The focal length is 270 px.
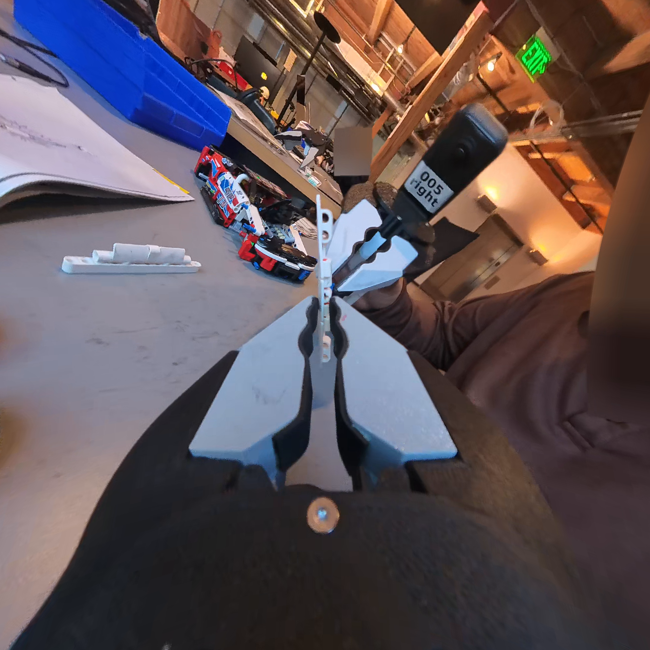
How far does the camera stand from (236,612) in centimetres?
3.9

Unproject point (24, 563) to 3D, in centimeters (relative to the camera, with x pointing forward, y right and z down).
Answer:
(8.9, -9.7, 7.8)

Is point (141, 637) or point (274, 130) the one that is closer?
point (141, 637)

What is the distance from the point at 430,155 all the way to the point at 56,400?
0.291 m

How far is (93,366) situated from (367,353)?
5.79 inches

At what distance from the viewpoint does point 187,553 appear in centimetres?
4.5

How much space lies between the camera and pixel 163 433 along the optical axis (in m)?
0.068

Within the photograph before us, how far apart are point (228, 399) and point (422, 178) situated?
0.828 ft

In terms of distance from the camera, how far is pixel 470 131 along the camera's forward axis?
0.198 metres

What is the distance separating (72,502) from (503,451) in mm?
150

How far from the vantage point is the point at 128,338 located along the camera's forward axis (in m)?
0.169

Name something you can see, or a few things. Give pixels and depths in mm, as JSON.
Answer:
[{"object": "counter", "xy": [141, 333], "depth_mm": 177}, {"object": "long white holed beam", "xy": [324, 246], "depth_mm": 136}]

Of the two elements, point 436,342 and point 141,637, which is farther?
point 436,342

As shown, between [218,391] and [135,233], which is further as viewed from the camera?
[135,233]

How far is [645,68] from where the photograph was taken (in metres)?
2.826

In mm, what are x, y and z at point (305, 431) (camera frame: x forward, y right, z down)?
(77, -5, 30)

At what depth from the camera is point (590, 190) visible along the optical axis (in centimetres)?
478.4

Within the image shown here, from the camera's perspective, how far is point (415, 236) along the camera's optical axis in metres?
0.232
